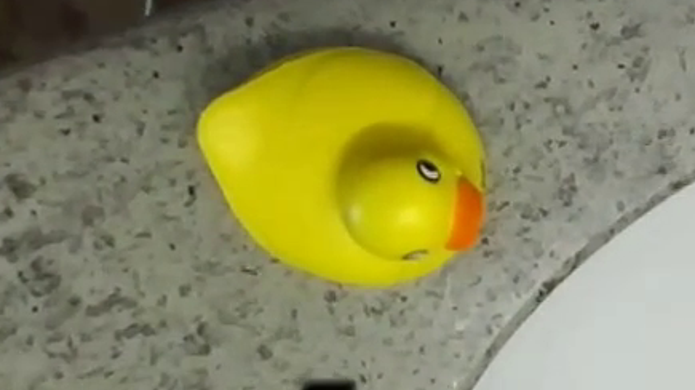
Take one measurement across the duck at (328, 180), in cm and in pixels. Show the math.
Actual size ≈ 7.8 cm
Opposite edges: (242, 226), (466, 109)
Apparent size = √((466 - 242)² + (226 - 109)²) = 253 px
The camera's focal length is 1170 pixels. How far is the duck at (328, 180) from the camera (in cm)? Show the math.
Distance = focal length × actual size / apparent size = 1170 × 7.8 / 253 = 36.1 cm
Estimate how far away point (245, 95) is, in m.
0.35
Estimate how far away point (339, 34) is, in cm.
37.8
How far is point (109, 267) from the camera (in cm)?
39.1
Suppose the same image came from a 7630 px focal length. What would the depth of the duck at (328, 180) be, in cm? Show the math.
Distance = focal length × actual size / apparent size = 7630 × 7.8 / 253 = 235.2 cm
